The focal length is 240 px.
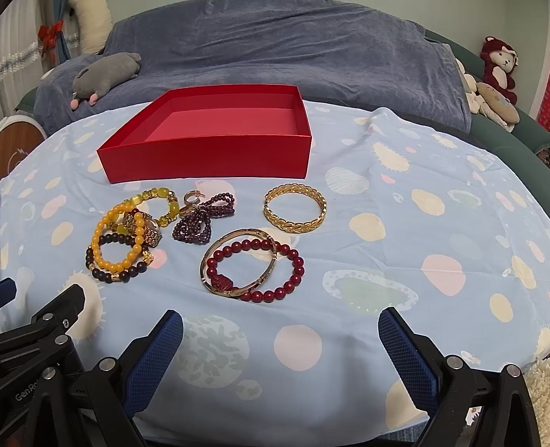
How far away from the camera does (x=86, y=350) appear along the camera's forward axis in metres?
0.11

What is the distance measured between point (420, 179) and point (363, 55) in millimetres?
1167

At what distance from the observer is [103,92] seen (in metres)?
0.82

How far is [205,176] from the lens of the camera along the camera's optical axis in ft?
0.82

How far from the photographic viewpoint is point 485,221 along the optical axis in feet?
0.74

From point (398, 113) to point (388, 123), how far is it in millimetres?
148

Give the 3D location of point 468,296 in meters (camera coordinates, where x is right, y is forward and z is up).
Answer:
(0.166, 0.153, -0.058)

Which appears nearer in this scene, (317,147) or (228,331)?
(228,331)

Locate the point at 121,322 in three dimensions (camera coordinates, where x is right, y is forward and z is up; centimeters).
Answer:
(-10.8, 13.5, -6.6)

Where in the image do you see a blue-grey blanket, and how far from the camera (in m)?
(279, 59), 1.028 m

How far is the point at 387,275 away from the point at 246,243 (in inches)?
4.40

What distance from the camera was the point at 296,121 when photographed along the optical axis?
35.3 cm

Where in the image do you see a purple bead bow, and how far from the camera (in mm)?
[205, 218], 203 mm

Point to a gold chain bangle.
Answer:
(295, 211)

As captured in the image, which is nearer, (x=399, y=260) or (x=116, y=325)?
(x=116, y=325)

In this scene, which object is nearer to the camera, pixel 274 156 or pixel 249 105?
pixel 274 156

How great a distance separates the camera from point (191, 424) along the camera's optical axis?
9.5 cm

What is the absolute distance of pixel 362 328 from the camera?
139 mm

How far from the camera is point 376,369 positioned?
0.391ft

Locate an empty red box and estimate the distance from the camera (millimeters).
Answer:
(209, 146), 224 millimeters

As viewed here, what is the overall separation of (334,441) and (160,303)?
5.61 inches
